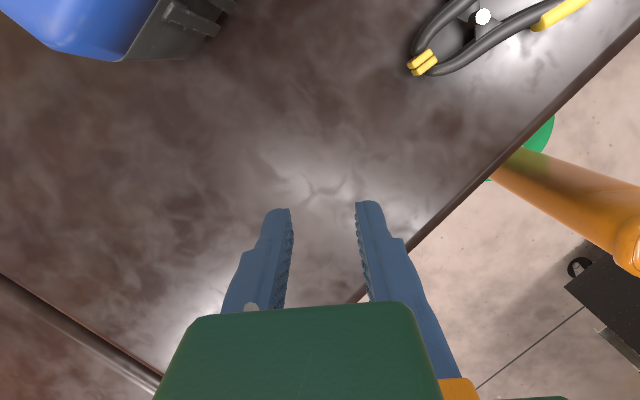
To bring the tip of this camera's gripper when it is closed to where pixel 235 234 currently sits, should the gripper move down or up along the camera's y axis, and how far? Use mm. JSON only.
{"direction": "down", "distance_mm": 29}

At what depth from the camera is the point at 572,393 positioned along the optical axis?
1.593m

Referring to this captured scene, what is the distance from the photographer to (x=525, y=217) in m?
1.348

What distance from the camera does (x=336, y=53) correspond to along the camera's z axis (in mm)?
342

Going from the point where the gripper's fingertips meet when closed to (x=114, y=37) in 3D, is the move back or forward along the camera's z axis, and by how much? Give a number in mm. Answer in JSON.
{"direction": "forward", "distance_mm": 41}

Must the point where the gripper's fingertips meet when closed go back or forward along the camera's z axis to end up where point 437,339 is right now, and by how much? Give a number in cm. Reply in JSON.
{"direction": "back", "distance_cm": 8.5}

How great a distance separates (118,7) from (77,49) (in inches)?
1.24

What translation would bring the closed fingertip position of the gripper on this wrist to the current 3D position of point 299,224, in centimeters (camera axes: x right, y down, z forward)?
(-2.4, 1.7, 23.0)

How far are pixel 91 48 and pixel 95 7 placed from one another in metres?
0.026

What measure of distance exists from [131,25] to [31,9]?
50 millimetres

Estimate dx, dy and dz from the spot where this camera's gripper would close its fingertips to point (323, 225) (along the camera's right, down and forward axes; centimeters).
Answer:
(0.2, 1.8, 22.9)

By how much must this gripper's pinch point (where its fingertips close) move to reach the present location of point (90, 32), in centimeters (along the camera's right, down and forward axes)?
(-12.3, -9.8, 2.2)

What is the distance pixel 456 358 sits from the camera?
1.558 meters

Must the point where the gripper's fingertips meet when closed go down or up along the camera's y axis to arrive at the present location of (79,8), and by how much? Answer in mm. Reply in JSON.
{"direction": "up", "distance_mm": 104}

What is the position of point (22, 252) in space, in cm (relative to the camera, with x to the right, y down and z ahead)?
(-34.9, 6.2, 42.2)

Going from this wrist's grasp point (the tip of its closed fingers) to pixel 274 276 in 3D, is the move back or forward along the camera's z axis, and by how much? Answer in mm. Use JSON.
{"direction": "back", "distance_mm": 53}

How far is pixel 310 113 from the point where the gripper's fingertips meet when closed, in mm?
215

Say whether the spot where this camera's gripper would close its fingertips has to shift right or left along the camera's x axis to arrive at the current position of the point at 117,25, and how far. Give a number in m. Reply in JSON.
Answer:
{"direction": "left", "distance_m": 0.117}

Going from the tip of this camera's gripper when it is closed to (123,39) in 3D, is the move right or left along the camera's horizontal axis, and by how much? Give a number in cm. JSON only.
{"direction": "left", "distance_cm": 12.1}

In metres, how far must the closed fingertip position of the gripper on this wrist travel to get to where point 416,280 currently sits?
0.070
